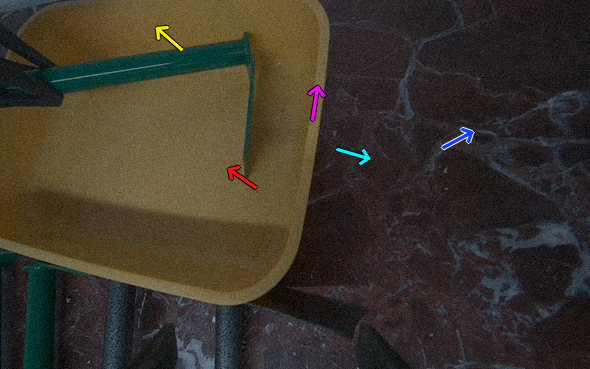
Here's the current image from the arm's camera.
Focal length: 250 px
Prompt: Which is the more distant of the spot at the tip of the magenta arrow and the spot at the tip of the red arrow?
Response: spot at the tip of the red arrow

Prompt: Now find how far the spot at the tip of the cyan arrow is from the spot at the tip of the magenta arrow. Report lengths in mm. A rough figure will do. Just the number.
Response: 91

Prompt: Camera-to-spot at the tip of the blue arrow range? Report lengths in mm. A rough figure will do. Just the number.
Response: 250

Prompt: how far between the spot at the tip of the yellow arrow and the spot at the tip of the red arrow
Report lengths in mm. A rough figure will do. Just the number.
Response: 165

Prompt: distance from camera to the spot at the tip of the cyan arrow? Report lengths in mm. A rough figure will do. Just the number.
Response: 251

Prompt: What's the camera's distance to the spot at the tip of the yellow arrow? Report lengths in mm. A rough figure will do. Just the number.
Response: 258

